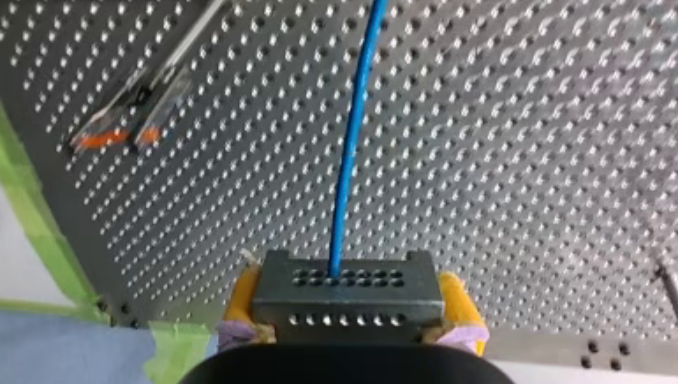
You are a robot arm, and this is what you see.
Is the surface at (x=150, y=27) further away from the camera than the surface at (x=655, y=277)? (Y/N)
N

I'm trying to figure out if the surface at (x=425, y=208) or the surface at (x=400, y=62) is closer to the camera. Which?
surface at (x=400, y=62)

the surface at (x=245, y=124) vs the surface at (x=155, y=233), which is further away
surface at (x=155, y=233)

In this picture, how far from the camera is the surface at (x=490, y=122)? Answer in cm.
37.4

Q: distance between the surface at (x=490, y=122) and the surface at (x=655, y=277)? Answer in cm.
22.0

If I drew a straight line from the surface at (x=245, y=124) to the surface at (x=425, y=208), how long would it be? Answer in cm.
16.0

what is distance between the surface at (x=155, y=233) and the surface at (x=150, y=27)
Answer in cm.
21.3

